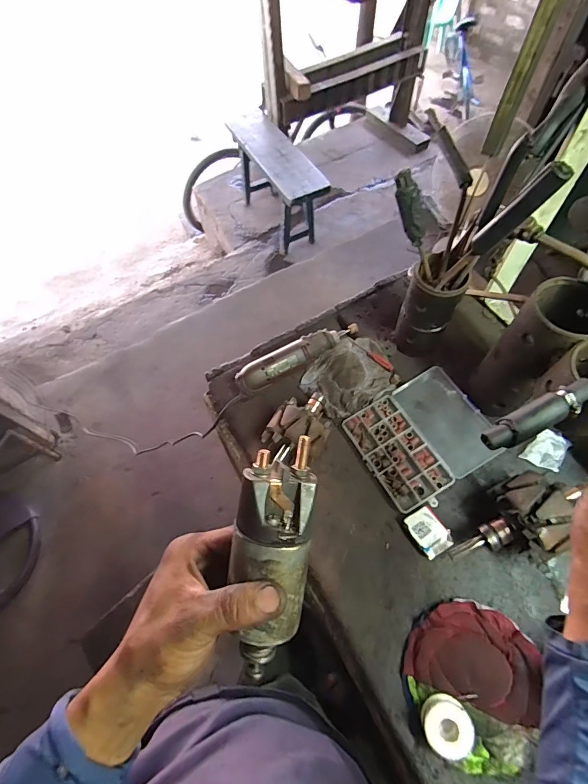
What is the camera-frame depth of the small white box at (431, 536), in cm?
55.6
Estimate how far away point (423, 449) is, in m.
0.608
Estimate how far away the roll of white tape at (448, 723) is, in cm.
44.7
